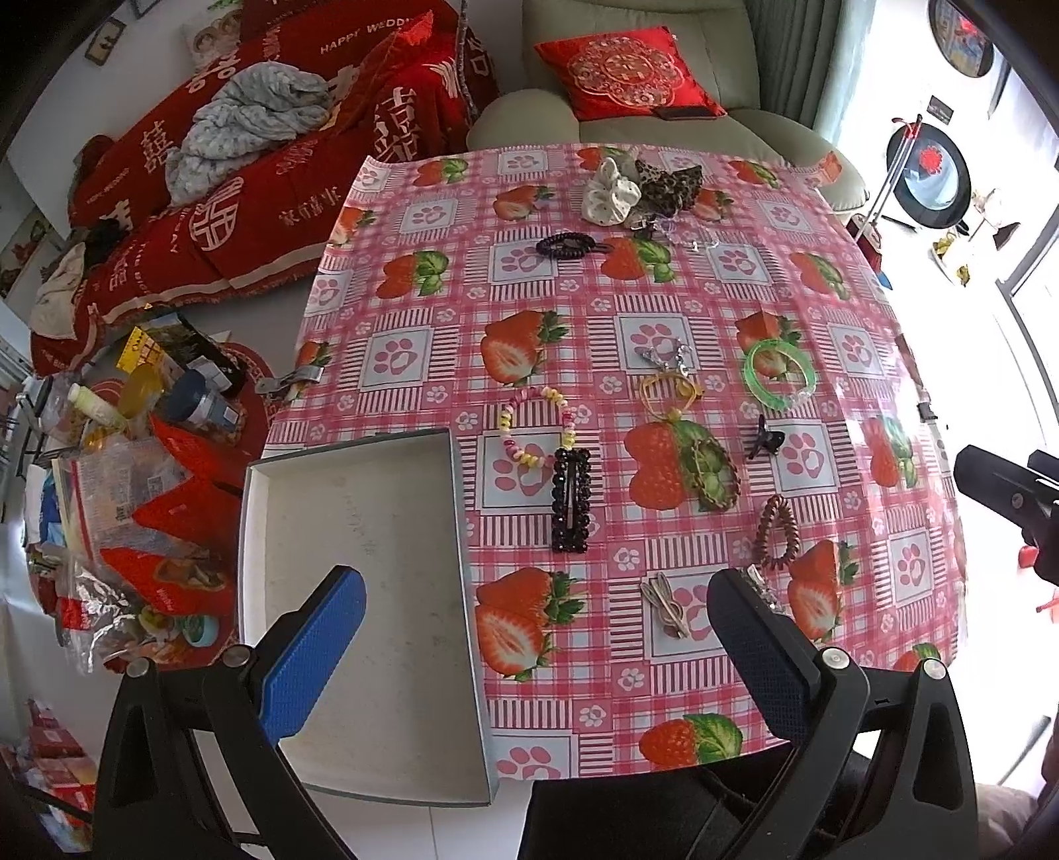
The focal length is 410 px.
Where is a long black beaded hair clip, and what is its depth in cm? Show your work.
Location: (571, 481)
Endpoints: (570, 552), (572, 449)
Apparent span = sqrt((572 - 570)**2 + (552 - 449)**2) = 103 px
True span ~ 7.9 cm
Depth = focal length * true span / apparent span = 410 * 7.9 / 103 = 31.4 cm
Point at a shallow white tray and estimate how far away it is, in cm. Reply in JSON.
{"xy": [398, 727], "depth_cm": 25.3}
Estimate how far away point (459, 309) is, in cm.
39.9
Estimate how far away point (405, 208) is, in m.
0.49
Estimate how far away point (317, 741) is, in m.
0.25
